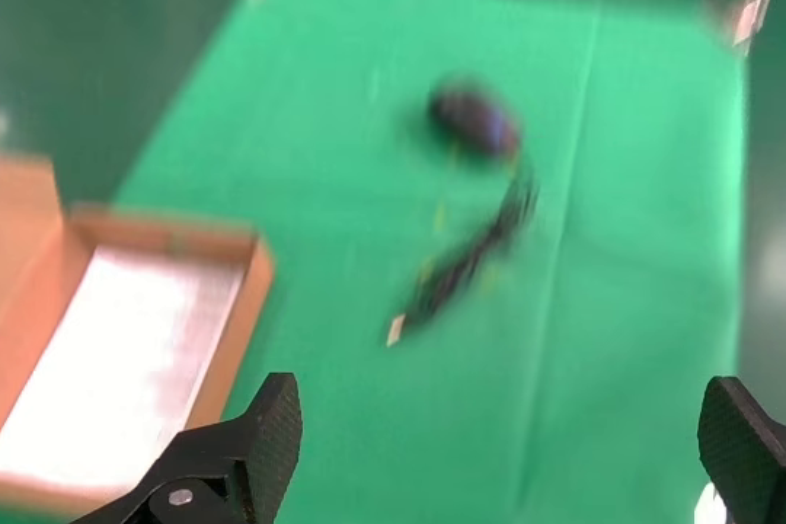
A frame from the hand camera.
Physically, the mouse @ 470,115 is about nine centimetres in length.
The estimated width of the mouse @ 470,115 is five centimetres.
